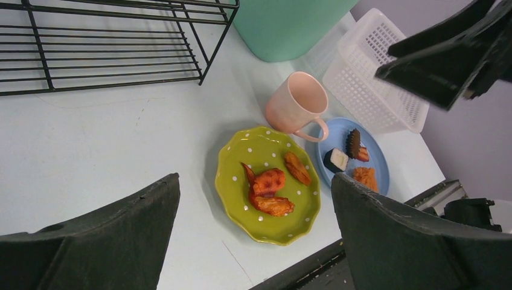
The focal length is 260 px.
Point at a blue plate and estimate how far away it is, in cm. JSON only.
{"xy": [340, 125], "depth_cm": 57.5}
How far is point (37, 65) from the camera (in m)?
0.34
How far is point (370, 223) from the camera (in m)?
0.10
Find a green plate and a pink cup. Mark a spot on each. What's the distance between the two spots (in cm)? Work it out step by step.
Green plate: pixel (256, 147), depth: about 44.9 cm
Pink cup: pixel (288, 119), depth: about 45.8 cm
Gap in the image plane: about 7.5 cm
Depth gap = 45.8 - 44.9 = 0.9 cm
Total distance = sqrt(gap in the image plane^2 + depth gap^2) = sqrt(7.5^2 + 0.9^2) = 7.6 cm
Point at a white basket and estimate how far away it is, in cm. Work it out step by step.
Location: (388, 110)
Opposite edges: (342, 37), (424, 121)
Size in pixels = sqrt((424 - 342)^2 + (121 - 37)^2) = 117 px
Actual size: about 27.0 cm
Depth = focal length * actual size / size in pixels = 260 * 27.0 / 117 = 60.0 cm
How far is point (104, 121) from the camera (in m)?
0.36
